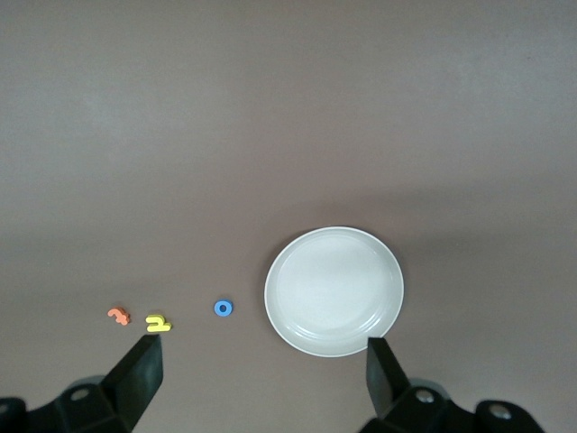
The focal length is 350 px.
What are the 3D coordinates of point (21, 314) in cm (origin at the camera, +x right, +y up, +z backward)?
(-39.6, -14.2, -50.8)

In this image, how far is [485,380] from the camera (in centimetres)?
56.0

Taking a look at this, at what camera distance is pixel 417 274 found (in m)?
0.52

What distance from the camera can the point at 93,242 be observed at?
48.8 cm

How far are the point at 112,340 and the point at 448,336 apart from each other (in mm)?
516

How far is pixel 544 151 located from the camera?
485 millimetres

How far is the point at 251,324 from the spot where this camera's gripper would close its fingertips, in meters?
0.38

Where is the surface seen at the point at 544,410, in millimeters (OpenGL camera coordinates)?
(418, -318, -571)

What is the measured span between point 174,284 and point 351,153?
313 mm

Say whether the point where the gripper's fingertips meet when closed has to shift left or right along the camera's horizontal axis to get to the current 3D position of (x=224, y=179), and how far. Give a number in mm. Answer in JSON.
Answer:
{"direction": "left", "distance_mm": 79}

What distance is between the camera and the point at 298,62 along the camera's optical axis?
44.8 cm

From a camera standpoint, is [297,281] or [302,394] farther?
[302,394]

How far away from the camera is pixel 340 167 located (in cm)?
47.9

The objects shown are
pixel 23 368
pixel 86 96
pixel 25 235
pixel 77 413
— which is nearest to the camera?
pixel 77 413

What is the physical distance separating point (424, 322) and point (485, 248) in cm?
14.4

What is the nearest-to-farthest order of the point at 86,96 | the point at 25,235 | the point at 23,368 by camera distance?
1. the point at 86,96
2. the point at 25,235
3. the point at 23,368

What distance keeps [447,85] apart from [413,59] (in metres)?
0.06

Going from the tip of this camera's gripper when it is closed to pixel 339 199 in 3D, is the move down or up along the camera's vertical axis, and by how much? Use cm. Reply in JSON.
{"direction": "up", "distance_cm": 8.5}

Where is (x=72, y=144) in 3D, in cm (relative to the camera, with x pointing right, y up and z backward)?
(-29.0, 9.7, -45.9)

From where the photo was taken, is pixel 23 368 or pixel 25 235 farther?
pixel 23 368

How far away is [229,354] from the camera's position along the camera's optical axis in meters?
0.53

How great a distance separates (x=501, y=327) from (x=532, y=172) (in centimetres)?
24.2

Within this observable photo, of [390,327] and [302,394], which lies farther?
[302,394]

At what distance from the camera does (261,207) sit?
0.49 m

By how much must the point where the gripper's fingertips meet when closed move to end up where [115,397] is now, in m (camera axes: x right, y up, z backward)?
(-0.046, 0.001, 0.051)

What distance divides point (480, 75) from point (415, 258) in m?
0.26

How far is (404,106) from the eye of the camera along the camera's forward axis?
0.47 metres
